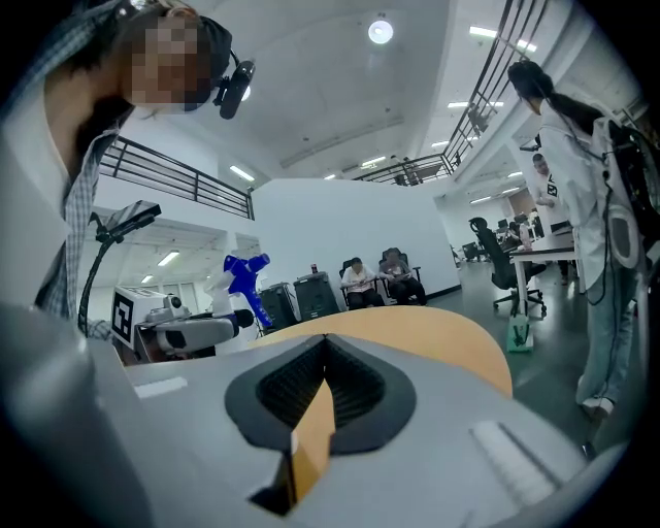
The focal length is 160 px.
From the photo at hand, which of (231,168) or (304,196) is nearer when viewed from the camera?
(304,196)

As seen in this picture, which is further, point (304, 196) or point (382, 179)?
point (382, 179)

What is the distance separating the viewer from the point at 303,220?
284.5 cm

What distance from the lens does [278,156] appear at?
437.0 centimetres

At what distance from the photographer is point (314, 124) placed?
3544mm

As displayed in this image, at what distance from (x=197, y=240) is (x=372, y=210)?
3.482 m

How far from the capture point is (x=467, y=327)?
0.966ft

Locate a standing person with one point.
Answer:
(562, 156)

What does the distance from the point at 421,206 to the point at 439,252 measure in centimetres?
85.4

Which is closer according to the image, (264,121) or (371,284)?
(371,284)

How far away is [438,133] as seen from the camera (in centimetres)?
384.4

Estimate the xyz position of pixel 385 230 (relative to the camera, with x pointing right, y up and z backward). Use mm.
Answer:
(929, 504, -2528)

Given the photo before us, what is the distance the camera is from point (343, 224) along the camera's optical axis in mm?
2678

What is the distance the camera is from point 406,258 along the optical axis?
228.9 centimetres

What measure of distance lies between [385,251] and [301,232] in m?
1.525

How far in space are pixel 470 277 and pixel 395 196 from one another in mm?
2169

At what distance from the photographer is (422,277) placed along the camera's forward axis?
7.643ft

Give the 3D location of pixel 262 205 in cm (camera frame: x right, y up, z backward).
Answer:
(-147.2, 118.2, -311.5)
